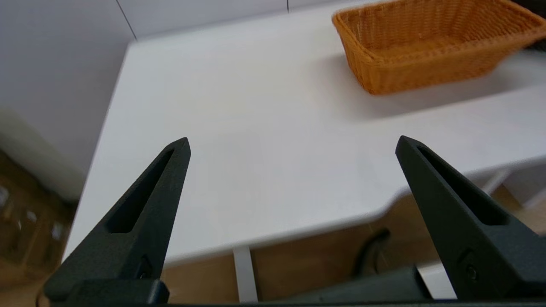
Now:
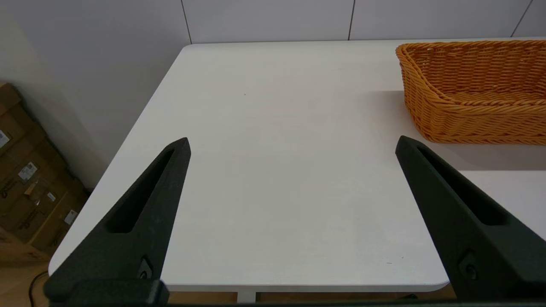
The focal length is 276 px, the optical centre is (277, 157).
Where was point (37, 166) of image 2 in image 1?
[8, 190]
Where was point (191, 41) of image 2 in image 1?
[135, 36]
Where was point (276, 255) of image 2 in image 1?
[257, 216]
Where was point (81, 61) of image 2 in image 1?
[25, 75]
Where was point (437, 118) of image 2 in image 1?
[372, 75]
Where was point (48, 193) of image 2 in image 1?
[28, 213]
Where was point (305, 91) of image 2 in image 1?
[257, 68]
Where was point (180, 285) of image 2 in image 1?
[183, 254]
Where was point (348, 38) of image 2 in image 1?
[287, 10]
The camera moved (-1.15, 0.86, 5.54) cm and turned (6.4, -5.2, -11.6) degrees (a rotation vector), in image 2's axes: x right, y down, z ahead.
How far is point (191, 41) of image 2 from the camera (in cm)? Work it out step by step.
Same point in image 1: (135, 36)
Lens distortion: small
Corrected for the turn = (135, 36) rotated by (-6.4, 5.2, 11.6) degrees = (192, 53)
Disparity in y = 53 − 41 = 12 px
Pixels from centre = 53 − 157 = -104 px
Depth = (focal length × move down − pixels from centre × move ahead) / disparity = (276 × 0.86 − (-104) × 5.54) / 12 = (237.36 − (-576.16)) / 12 = 813.52 / 12 = 67.8 cm
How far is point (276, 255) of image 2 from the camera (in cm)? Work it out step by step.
Same point in image 1: (257, 216)
Lens distortion: small
Corrected for the turn = (257, 216) rotated by (-6.4, 5.2, 11.6) degrees = (267, 246)
Disparity in x = 267 − 276 = -9 px, too small to triangulate
Depth by eye ≈ 28.8 cm
